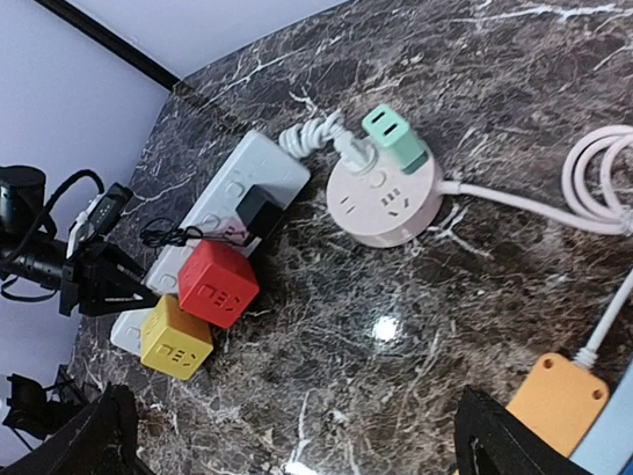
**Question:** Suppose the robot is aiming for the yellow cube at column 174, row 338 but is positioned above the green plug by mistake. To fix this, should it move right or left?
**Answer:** left

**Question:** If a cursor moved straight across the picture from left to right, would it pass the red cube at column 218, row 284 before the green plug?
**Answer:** yes

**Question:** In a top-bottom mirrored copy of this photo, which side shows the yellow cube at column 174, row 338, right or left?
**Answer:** left

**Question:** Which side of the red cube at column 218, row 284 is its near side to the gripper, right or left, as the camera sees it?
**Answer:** right

